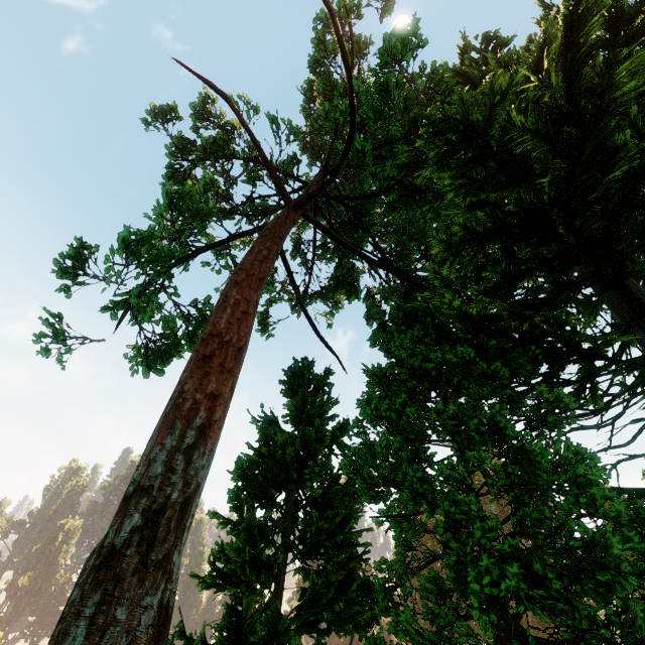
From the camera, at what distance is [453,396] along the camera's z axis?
13.9 metres

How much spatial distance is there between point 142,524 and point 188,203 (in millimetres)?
12248

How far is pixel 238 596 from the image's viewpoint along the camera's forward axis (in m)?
7.59

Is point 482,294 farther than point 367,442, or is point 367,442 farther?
point 367,442

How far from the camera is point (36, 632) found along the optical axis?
79125mm

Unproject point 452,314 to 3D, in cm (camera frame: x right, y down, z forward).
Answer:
(515, -30, 1284)

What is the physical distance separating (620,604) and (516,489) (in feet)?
11.4

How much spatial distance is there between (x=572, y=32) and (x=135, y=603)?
12.8m

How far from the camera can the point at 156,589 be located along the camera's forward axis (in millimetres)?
3914

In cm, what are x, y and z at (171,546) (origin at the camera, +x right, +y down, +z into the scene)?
(-202, 300, 432)

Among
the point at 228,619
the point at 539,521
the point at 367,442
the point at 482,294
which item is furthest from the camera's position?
the point at 367,442

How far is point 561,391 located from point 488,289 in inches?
153

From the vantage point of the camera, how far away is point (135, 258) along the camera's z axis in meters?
11.5

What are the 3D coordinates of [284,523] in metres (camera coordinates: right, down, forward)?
(-1.18, 6.29, 10.09)

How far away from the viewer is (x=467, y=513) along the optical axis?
831 centimetres

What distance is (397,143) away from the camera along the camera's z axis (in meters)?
21.9

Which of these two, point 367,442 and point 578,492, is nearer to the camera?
point 578,492

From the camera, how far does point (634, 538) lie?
7055mm

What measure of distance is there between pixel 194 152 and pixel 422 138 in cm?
1874

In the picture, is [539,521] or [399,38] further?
[399,38]

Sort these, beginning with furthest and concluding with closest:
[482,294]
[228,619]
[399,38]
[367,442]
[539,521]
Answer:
[399,38]
[367,442]
[482,294]
[539,521]
[228,619]

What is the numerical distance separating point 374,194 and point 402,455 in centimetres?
1537

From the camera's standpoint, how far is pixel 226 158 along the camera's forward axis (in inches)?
821
